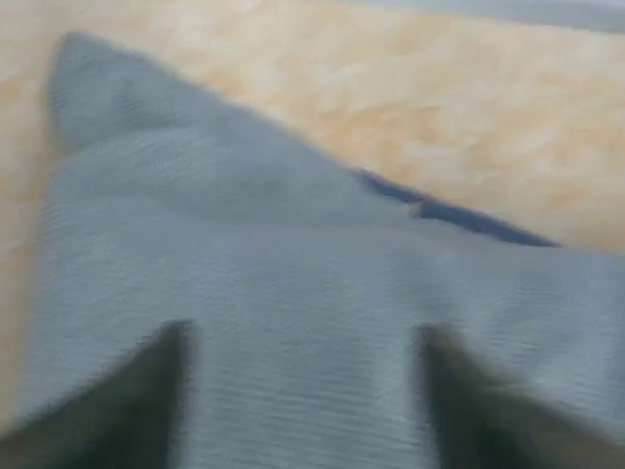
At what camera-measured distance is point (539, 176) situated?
42.2cm

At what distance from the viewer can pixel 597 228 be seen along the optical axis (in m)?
0.42

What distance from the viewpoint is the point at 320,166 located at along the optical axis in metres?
0.35

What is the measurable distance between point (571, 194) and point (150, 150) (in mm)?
268

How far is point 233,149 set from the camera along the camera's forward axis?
1.098ft

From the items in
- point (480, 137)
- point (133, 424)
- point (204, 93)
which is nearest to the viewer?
point (133, 424)

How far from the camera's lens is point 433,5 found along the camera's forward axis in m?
0.43

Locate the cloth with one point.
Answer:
(293, 407)

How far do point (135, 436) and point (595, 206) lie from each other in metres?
0.40

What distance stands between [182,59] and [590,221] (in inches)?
10.71

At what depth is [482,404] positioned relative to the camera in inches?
3.91

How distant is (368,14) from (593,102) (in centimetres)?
16.5

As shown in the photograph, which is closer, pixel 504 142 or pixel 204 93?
pixel 204 93

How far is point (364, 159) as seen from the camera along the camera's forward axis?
1.287 ft

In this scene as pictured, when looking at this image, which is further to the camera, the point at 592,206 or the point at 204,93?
the point at 592,206

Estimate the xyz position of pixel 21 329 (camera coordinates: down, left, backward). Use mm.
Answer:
(47, 144, -320)

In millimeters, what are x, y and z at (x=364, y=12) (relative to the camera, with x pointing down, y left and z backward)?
(-139, -33, -418)

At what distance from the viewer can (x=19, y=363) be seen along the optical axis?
316mm
